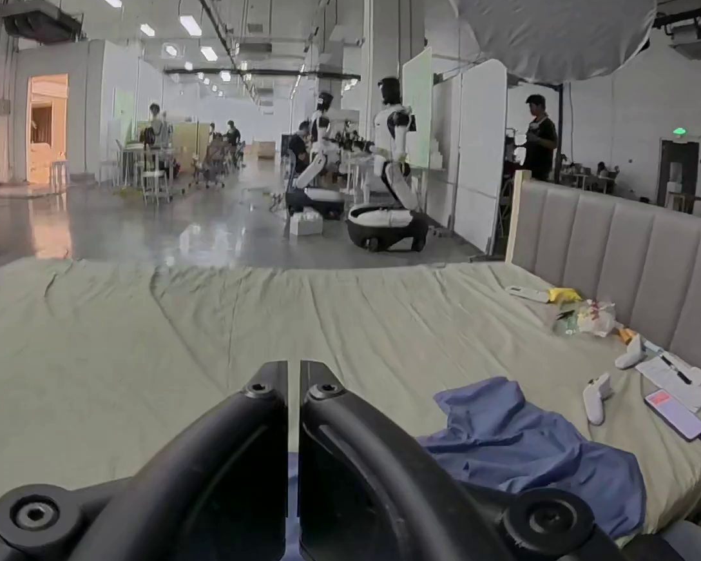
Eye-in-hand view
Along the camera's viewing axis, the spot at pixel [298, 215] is 3.776 m out.
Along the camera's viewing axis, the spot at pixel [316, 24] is 6.554 m out.
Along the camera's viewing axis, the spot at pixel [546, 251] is 1.250 m out.
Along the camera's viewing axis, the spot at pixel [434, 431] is 0.586 m out.
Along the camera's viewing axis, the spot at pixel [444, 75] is 3.908 m out.
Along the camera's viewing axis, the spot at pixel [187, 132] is 5.983 m out.
